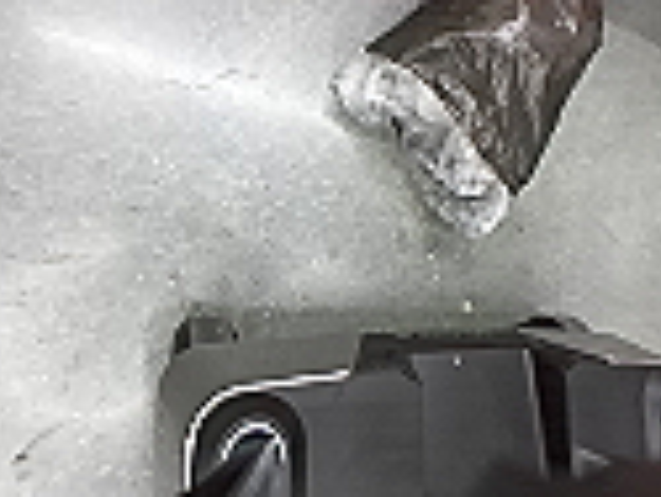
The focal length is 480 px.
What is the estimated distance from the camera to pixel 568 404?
0.568m

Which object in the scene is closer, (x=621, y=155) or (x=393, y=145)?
(x=393, y=145)

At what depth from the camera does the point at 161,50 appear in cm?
67.8

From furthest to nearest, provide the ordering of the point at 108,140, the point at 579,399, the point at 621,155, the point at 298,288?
the point at 621,155, the point at 298,288, the point at 108,140, the point at 579,399

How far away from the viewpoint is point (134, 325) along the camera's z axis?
67.4 cm

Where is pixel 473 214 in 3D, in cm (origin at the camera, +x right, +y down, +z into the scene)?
(21.9, -5.3, 72.9)

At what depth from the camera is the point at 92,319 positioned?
659 millimetres

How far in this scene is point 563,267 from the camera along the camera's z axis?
3.076 ft

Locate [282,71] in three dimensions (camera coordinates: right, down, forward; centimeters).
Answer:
(-7.2, -27.0, 73.3)

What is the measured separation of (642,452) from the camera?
1.893 ft

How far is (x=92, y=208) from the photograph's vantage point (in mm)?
653

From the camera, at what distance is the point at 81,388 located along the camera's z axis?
658 millimetres

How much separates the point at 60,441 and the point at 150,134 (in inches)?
17.02

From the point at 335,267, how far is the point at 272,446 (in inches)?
17.49

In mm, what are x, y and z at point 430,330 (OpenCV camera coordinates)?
(174, 142, 826)

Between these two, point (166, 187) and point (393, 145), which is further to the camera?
point (393, 145)

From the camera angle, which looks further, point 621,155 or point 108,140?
point 621,155

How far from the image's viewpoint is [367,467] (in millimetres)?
469

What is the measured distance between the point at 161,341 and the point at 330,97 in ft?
1.465

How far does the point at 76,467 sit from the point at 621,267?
104.8 cm

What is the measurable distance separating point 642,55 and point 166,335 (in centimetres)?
109.8

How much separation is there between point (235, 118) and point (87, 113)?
19.5 cm

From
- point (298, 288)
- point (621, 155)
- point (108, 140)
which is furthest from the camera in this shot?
point (621, 155)
